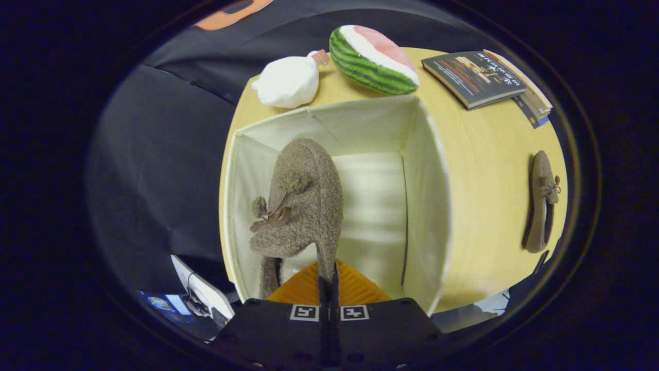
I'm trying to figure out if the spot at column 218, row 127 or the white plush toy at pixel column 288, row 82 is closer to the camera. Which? The white plush toy at pixel column 288, row 82
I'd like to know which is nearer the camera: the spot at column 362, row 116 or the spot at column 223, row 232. The spot at column 362, row 116
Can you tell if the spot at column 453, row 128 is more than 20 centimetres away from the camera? Yes
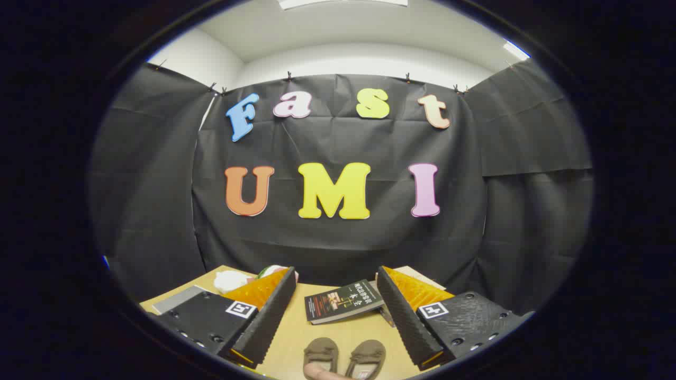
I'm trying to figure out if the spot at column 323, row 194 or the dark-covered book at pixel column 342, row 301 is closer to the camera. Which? The dark-covered book at pixel column 342, row 301
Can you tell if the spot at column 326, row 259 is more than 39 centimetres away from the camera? Yes
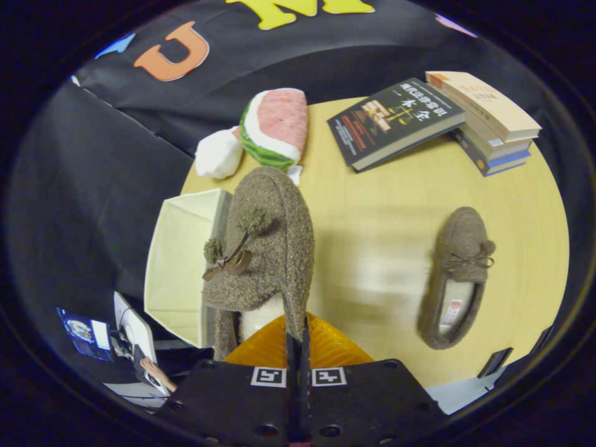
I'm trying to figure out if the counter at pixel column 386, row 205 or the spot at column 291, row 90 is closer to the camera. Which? The counter at pixel column 386, row 205
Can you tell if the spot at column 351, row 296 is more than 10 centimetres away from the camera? Yes
